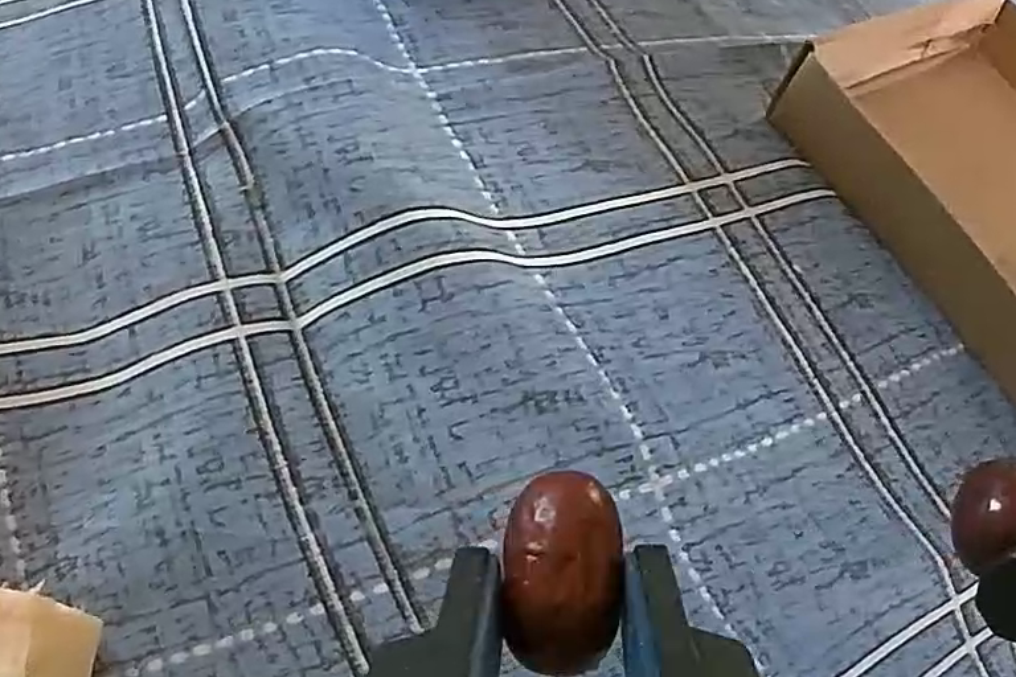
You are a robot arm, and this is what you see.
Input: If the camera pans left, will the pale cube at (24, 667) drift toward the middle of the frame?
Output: Yes.
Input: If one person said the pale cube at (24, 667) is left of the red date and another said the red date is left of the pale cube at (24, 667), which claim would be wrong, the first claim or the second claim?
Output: The second claim.
